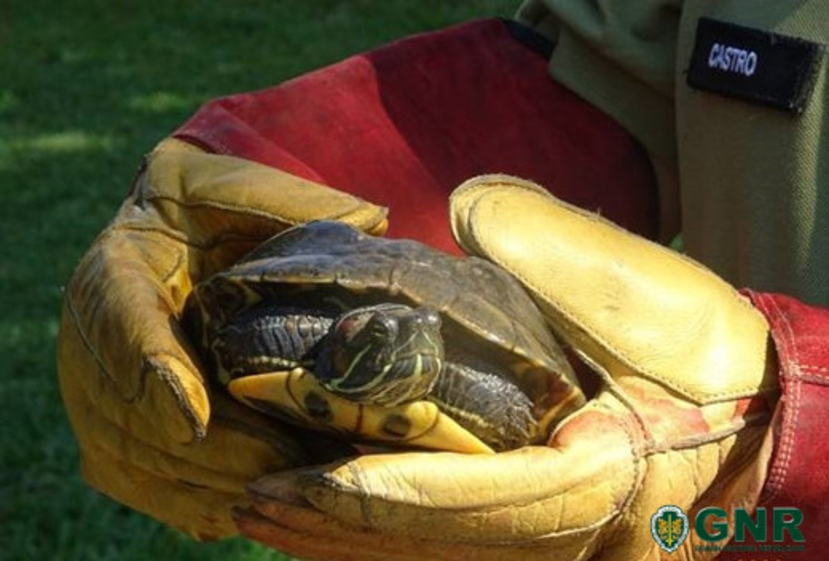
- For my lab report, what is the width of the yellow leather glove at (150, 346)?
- 4.9 inches
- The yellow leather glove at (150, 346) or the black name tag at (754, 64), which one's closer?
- the yellow leather glove
